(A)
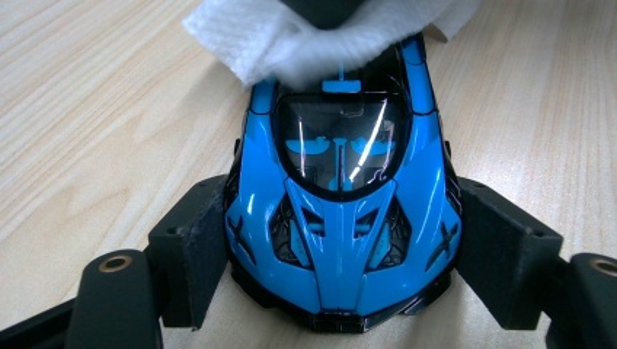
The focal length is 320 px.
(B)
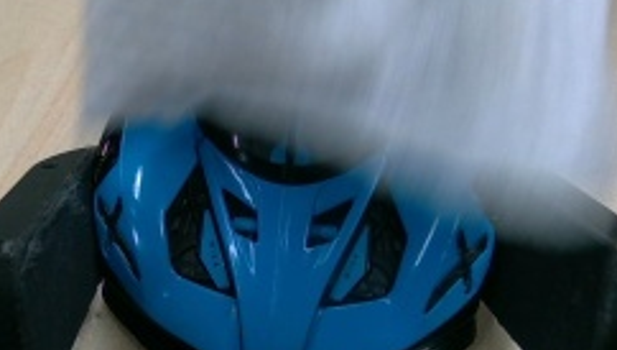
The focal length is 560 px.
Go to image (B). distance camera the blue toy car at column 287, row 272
Somewhere near 7.6 cm.
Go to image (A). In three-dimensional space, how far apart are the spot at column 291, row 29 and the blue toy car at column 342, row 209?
It's about 6.9 cm.
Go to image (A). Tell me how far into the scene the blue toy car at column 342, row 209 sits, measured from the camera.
7.8 cm or so.
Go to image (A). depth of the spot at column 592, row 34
The camera is 14.7 cm from the spot at column 592, row 34.
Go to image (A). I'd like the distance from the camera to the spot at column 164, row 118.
It's about 13.8 cm away.
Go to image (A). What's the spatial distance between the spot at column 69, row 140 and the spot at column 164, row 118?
Somewhere around 4.2 cm.
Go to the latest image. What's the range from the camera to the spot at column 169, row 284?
It's 7.6 cm away.
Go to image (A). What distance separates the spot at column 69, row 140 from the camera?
Somewhere near 13.5 cm.
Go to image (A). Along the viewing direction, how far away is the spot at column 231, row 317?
Maybe 9.7 cm.
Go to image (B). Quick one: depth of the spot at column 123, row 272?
About 7.8 cm from the camera.
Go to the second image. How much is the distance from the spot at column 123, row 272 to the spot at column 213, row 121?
Around 2.6 cm, point to point.
